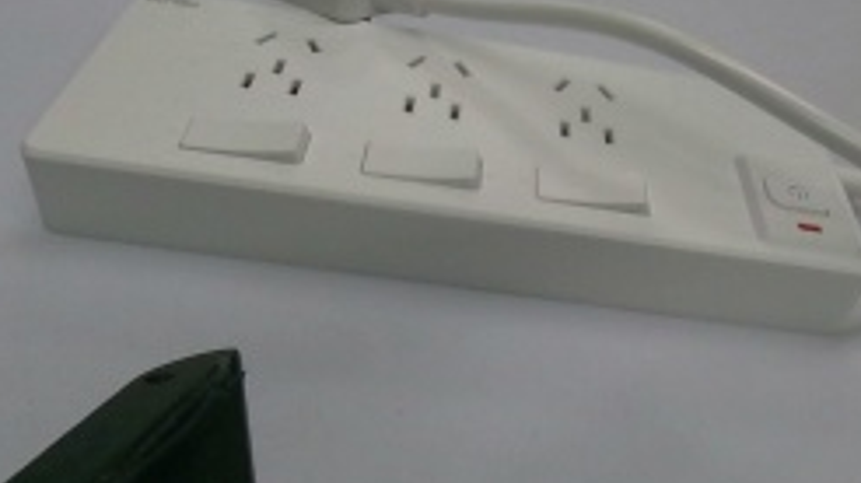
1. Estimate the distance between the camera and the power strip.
Estimated at 188 millimetres.
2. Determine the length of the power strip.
About 209 millimetres.
